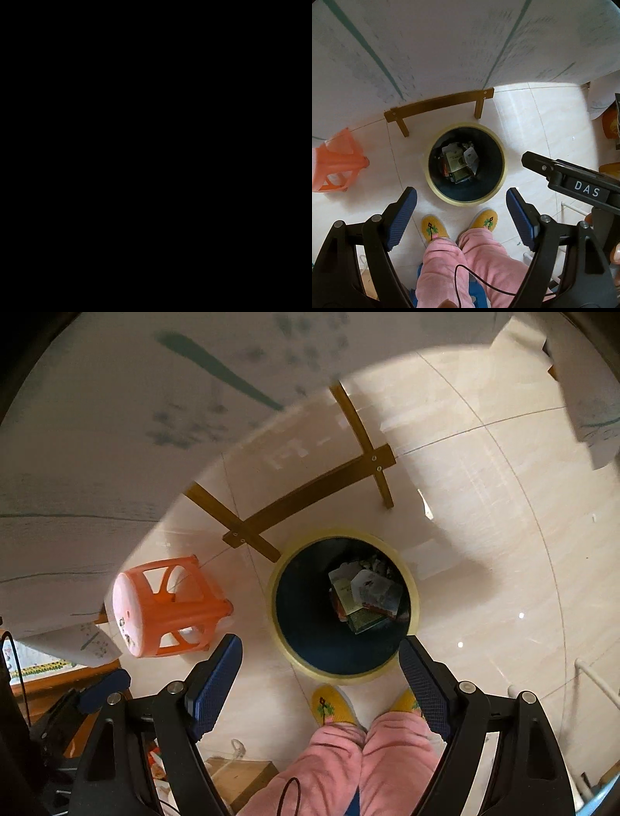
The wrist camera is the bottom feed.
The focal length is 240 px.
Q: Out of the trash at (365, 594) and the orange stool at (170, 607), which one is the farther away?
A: the orange stool
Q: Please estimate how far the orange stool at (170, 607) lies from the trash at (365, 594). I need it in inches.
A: 21.8 in
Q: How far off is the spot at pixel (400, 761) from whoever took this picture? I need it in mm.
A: 323 mm
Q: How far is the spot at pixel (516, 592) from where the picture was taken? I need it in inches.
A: 18.6 in
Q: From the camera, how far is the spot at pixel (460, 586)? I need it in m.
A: 0.536 m
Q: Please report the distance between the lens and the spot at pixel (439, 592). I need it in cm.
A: 55.7 cm
